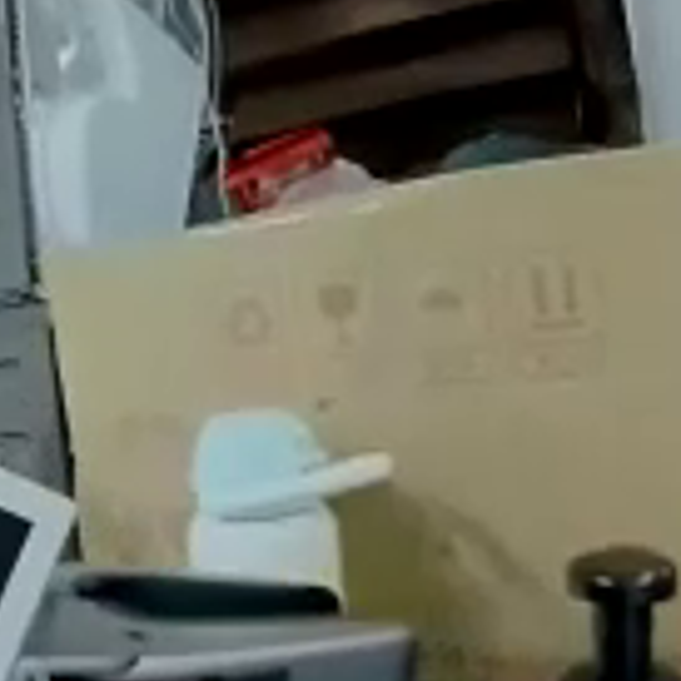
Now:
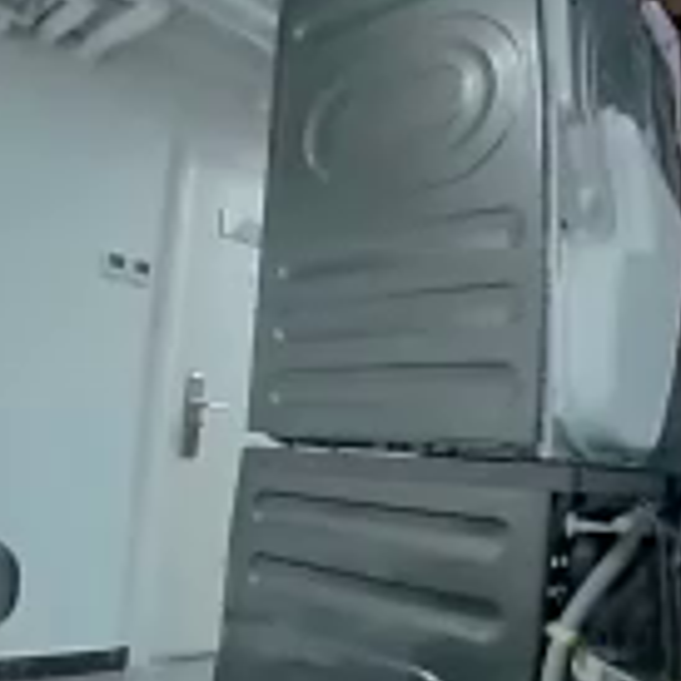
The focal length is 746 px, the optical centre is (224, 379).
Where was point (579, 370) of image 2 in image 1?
[63, 213]
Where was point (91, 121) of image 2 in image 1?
out of view
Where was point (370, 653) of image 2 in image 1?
out of view
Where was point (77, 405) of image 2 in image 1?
out of view
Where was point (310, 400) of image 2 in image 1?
out of view
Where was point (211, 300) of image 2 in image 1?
out of view
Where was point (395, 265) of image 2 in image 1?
out of view
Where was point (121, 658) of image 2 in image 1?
out of view
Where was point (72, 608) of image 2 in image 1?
out of view
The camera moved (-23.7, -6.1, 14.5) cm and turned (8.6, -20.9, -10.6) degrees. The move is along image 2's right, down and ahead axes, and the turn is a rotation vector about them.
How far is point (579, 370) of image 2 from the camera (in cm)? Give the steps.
In image 1: (63, 213)
Lens distortion: too large to triangulate
Depth ~ 80.6 cm
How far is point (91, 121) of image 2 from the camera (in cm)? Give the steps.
In image 1: out of view, so can't triangulate
Depth ~ 266.0 cm
